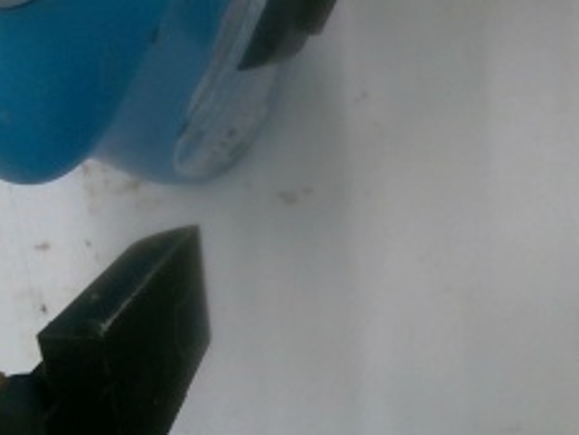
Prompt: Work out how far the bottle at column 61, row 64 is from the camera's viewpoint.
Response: 106mm

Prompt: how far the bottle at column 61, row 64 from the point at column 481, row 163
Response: 203mm

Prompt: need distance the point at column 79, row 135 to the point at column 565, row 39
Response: 228mm

